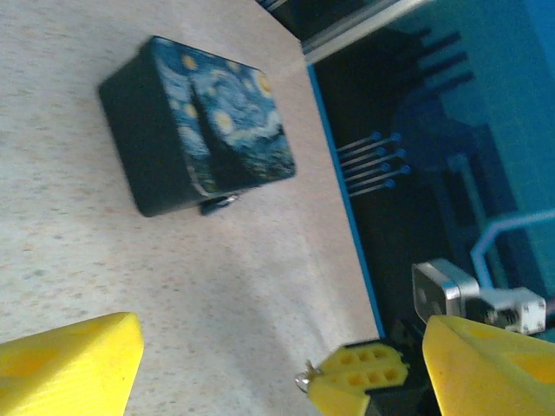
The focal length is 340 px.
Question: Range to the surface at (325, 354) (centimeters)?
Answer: 47.9 centimeters.

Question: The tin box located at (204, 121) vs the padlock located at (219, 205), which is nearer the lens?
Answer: The tin box.

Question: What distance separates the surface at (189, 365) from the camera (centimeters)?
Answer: 28.5 centimeters.

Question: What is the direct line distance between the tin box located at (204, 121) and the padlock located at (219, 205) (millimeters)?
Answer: 96 millimeters.

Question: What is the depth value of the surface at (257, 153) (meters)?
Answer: 0.329 meters.

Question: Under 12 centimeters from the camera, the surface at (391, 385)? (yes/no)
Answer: No.

